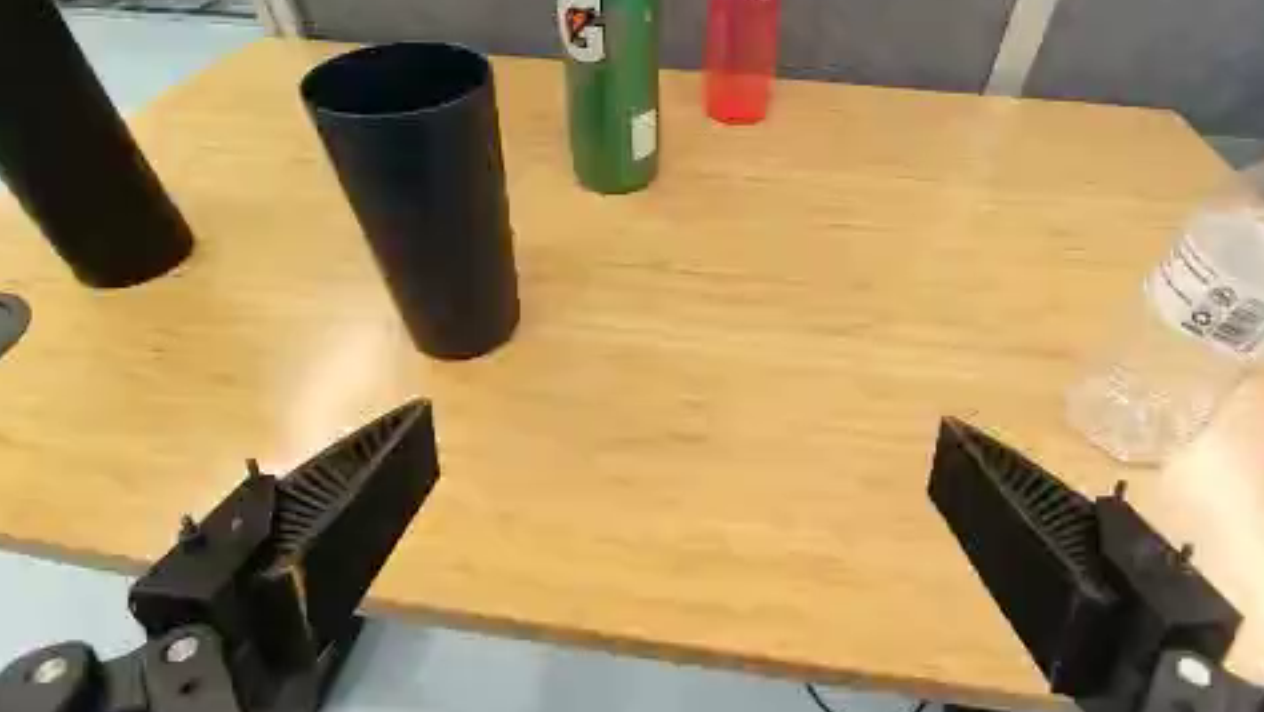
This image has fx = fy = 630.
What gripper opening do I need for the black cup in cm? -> 7.8 cm.
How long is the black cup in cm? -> 18.1 cm.
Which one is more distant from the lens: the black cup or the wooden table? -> The wooden table.
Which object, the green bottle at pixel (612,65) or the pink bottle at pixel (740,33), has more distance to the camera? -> The pink bottle.
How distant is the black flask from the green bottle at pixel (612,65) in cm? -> 34.4 cm.
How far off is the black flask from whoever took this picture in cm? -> 35.7 cm.
